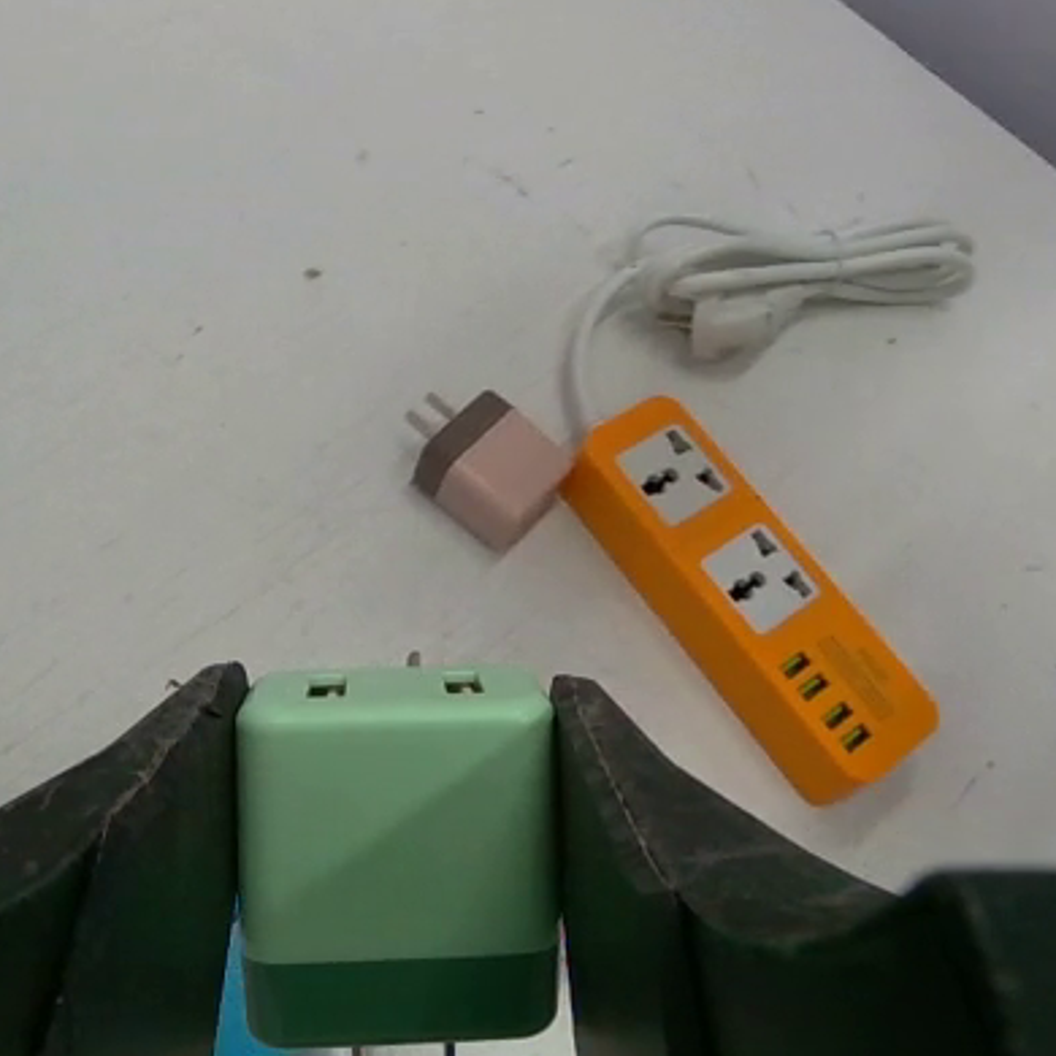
Comparing the socket at (664,464) with the orange power strip at (792,653), which is smaller in real life?
The socket
Please state how far the orange power strip at (792,653) has to travel left/right, up/down and forward/back, in directions relative to the camera, to get to the teal charger at (399,875). Report lengths in mm.
Left 127 millimeters, down 11 millimeters and back 240 millimeters
What horizontal direction, left or right, takes the socket at (664,464) to the plug at (491,464) in this picture?
Left
From the camera's point of view, does the teal charger at (399,875) need to move closer or farther to get to the plug at (491,464)?
Farther
Is the plug at (491,464) broader than 100 millimeters? Answer yes or no.
No
To end up at the socket at (664,464), does the teal charger at (399,875) have to move farther from the camera or closer to it?
Farther
